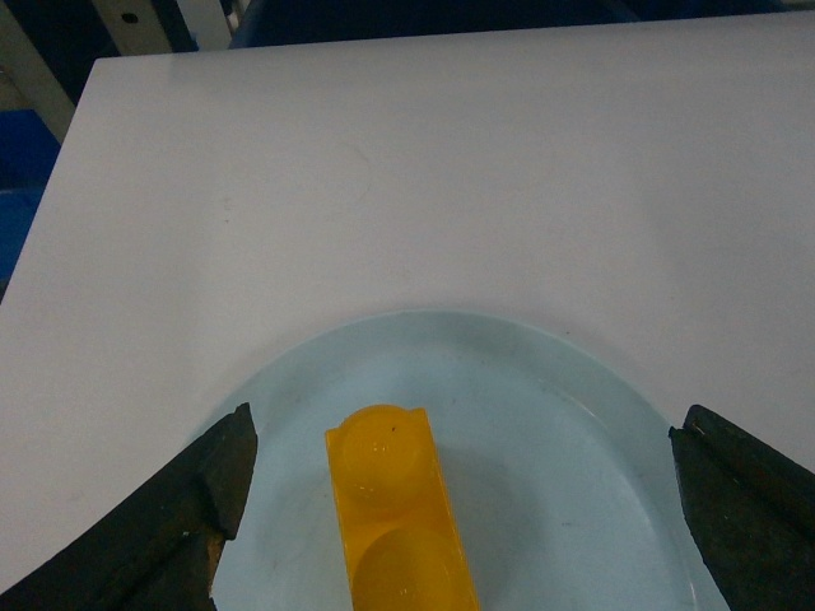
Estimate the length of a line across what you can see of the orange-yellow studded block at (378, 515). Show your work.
Real size ≈ 2.9 cm
Edge pixels: (338, 523), (450, 503)
Size in pixels = √((450 − 338)² + (523 − 503)²) = 114 px
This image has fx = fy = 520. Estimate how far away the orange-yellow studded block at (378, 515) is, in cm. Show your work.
Depth = focal length × real size / size in pixels = 520 × 2.9 / 114 = 13.2 cm
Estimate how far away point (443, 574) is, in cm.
11.6
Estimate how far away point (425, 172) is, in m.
0.266
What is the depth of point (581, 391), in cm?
18.8
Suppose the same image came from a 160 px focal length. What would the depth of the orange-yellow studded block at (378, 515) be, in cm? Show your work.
Depth = focal length × real size / size in pixels = 160 × 2.9 / 114 = 4.1 cm
